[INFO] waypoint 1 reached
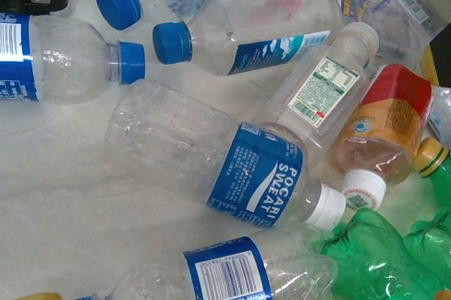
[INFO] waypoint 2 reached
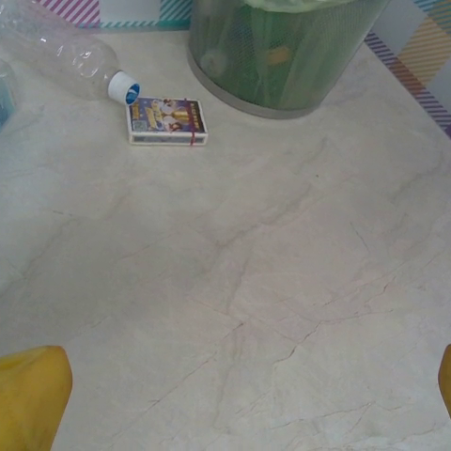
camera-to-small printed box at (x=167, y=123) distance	41.6 centimetres
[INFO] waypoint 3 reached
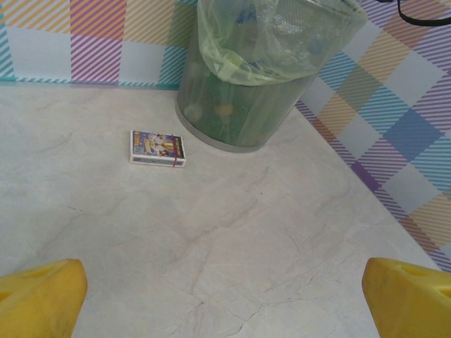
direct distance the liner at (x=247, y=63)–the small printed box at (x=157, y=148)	19.0 centimetres
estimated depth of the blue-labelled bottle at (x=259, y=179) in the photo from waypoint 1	22.0 centimetres
